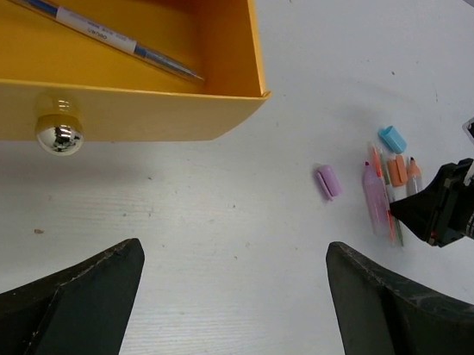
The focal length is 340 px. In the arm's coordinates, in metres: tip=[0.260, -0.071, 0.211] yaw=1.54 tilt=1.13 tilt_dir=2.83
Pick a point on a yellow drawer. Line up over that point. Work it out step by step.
Yellow drawer: pixel (36, 64)
Where the gripper would land: (136, 258)
Offset right in the image ≈ -0.089 m
Offset up in the image ≈ 0.114 m
Image right, in the arm's axes = (cos(yaw), sin(yaw)) = (cos(1.54), sin(1.54)) = (0.031, 1.000)
Image up, in the arm's axes = (-sin(yaw), cos(yaw)) = (-1.000, 0.031)
Move = offset right * image right + offset up * image up = -0.089 * (0.031, 1.000) + 0.114 * (-1.000, 0.031) = (-0.117, -0.085) m
Goal = tip + move = (0.260, -0.071) + (-0.117, -0.085) = (0.143, -0.156) m
Distance to move = sqrt((-0.117)^2 + (-0.085)^2) = 0.145 m
Lined up to begin with (within 0.02 m)? 0.145 >= 0.02, so no
